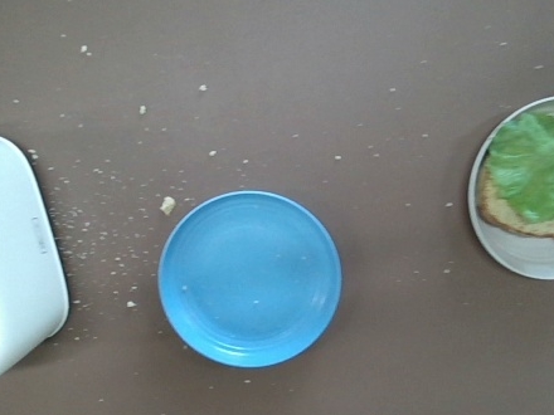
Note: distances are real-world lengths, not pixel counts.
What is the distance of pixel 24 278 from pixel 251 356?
25.1cm

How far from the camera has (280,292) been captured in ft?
1.791

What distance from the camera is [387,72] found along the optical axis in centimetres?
53.9

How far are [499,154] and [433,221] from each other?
0.097 meters

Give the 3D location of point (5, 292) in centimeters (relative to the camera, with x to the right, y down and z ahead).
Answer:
(-23.2, 7.2, 39.9)

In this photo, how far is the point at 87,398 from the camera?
0.551 metres

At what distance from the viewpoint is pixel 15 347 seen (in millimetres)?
407

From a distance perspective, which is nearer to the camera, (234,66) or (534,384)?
(234,66)

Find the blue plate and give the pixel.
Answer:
[249,277]

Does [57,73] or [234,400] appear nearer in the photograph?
[57,73]

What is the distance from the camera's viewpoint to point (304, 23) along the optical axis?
0.529m

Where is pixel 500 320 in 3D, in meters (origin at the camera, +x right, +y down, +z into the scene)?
(0.261, 0.132, 0.571)

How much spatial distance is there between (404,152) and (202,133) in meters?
0.222

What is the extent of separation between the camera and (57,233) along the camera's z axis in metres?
0.531

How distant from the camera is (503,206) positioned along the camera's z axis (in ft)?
1.757

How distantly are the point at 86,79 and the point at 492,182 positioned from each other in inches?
17.51

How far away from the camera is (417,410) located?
22.66 inches
